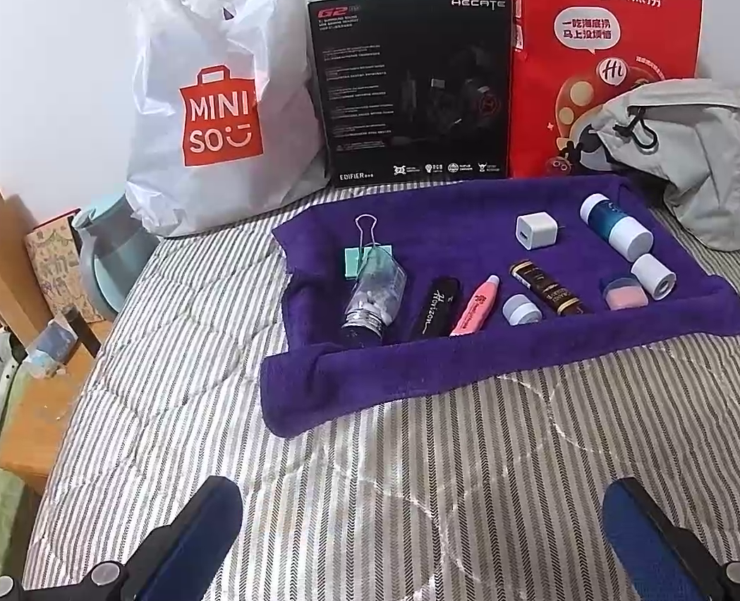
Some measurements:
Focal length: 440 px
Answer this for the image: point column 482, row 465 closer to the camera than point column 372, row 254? yes
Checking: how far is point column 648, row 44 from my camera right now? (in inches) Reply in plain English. I'd say 13.5 inches.
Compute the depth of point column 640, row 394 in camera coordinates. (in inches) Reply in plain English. Roughly 10.0 inches from the viewpoint.
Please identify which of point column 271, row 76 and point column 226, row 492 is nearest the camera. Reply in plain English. Point column 226, row 492, I think.
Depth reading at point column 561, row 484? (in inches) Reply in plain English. I'd say 8.6 inches.
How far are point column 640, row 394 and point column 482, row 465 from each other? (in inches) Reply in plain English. Estimated: 5.0 inches.
